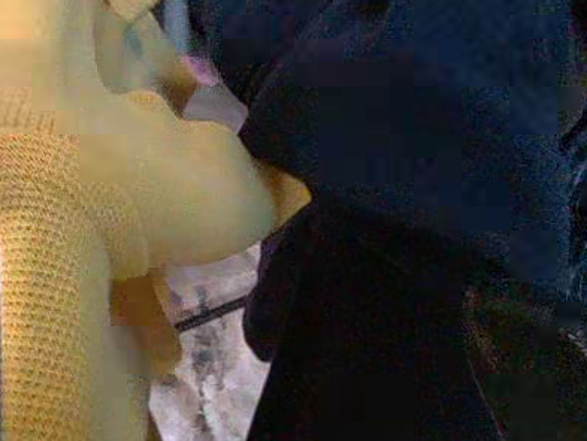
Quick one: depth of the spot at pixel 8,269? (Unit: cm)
6.2 centimetres
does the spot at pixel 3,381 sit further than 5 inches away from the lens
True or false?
false
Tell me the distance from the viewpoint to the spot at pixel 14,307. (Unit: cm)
6.1 centimetres
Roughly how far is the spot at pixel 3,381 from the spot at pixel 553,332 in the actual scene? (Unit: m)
0.066 metres
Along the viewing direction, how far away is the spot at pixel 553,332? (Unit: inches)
3.2 inches
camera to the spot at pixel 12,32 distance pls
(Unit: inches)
3.2 inches
